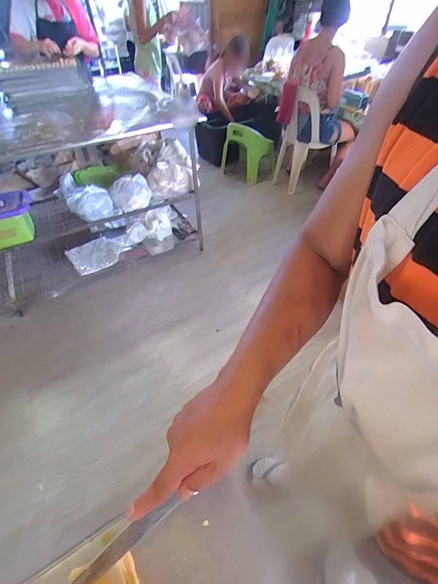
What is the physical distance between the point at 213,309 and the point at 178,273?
40.1cm

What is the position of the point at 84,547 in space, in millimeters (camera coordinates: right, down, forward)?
(-149, 284, 318)

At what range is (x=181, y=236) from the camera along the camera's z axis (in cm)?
198.6

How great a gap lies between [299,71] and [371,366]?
282.6 cm

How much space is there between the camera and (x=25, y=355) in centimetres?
154.4

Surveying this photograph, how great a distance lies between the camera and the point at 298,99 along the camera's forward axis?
7.729ft

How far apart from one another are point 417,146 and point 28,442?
1.586 m

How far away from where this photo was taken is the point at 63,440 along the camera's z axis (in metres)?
1.193

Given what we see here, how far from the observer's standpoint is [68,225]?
1.636 metres

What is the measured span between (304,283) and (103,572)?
36.5cm

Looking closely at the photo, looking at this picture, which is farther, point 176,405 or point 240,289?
point 240,289

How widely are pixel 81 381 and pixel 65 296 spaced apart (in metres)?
0.680

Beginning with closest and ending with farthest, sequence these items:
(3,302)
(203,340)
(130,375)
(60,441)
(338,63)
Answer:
1. (60,441)
2. (130,375)
3. (203,340)
4. (3,302)
5. (338,63)

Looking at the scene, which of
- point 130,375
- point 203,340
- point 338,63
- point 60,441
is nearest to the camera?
point 60,441

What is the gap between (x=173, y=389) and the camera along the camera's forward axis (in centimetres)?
136.8

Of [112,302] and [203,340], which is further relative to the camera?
[112,302]

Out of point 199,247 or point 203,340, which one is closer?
point 203,340

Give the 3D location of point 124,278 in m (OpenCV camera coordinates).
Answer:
(-0.622, -0.089, 1.881)

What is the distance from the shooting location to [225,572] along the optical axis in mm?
309

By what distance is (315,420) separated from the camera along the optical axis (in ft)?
1.506

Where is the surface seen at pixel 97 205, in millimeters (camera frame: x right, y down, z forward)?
(-671, -479, 1577)

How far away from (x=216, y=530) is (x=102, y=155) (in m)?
2.522

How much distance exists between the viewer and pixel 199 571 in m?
0.308
